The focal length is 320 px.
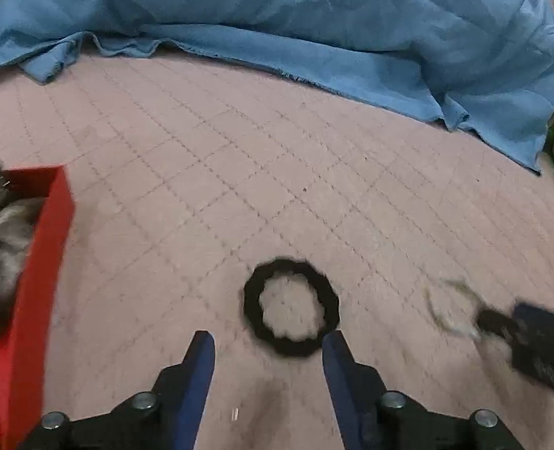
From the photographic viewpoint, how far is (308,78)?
350mm

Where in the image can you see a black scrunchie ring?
(291,307)

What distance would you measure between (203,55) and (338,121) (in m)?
0.18

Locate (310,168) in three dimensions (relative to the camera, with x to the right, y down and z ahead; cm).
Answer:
(2.7, -4.6, 25.0)

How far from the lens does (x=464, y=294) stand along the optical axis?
0.688 ft

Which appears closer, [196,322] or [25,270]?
[25,270]

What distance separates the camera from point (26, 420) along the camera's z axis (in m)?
0.08

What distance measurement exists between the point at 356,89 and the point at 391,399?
1.234ft

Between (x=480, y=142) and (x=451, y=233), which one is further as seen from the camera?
(x=480, y=142)

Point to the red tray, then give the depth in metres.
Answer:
[40, 283], 0.120 metres

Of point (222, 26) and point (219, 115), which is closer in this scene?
point (219, 115)

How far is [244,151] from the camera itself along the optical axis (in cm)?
24.5

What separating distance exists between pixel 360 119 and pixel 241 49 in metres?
0.17

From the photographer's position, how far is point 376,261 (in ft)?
0.68

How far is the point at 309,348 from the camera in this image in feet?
0.51

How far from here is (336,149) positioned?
0.28 meters

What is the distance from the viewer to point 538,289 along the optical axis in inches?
9.42

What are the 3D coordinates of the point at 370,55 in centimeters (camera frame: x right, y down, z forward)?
(12.6, -23.4, 37.6)

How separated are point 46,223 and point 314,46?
36.2 cm
